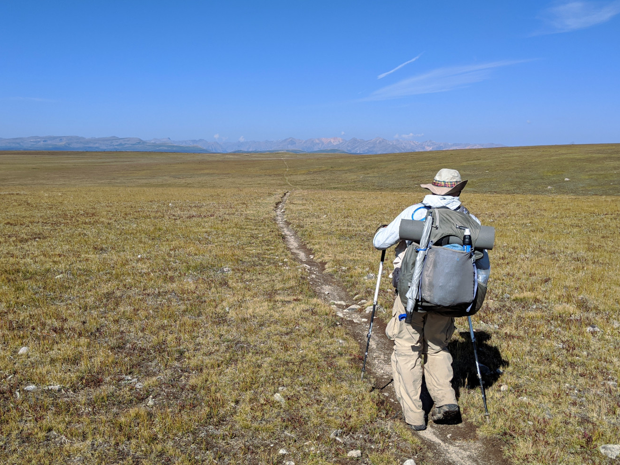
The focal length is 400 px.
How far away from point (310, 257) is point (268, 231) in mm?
6840

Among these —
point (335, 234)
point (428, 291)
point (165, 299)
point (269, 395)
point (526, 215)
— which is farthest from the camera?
point (526, 215)

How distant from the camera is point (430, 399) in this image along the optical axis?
7061 millimetres

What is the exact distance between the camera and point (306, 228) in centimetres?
2488

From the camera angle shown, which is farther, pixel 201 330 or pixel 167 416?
pixel 201 330

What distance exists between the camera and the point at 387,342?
364 inches

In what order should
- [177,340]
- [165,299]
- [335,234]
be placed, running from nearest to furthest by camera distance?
[177,340]
[165,299]
[335,234]

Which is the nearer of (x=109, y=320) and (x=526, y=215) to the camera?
(x=109, y=320)

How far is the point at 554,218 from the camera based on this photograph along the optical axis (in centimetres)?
2730

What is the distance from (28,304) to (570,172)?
83.2m

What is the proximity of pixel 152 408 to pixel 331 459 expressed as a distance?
3117mm

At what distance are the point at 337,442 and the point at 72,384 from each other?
4912mm

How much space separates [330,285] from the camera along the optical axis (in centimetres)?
1375

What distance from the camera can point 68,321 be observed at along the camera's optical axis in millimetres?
10016

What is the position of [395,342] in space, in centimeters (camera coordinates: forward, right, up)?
(641, 136, -175)

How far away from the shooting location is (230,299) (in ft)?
39.4

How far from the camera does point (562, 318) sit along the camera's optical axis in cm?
1032

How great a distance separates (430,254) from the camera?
5532 millimetres

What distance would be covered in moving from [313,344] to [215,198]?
37070 millimetres

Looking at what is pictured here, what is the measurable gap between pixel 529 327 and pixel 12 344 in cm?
1180

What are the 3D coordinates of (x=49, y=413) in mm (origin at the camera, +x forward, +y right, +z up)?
(6269, -4101, -2858)

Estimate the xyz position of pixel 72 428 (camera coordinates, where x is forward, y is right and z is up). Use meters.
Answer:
(5.93, -3.55, -2.93)

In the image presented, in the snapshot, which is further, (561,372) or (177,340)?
(177,340)
